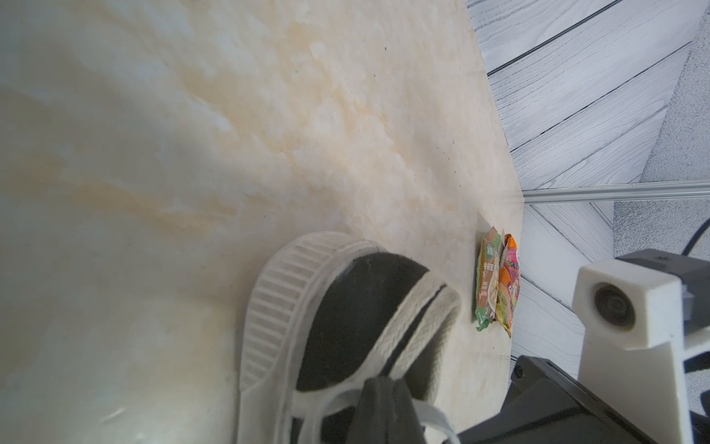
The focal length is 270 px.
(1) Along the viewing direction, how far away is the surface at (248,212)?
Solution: About 0.127 m.
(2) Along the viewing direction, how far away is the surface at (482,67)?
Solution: About 0.404 m.
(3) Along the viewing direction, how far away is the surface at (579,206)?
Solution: About 0.670 m.
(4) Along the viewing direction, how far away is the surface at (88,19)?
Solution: About 0.090 m.
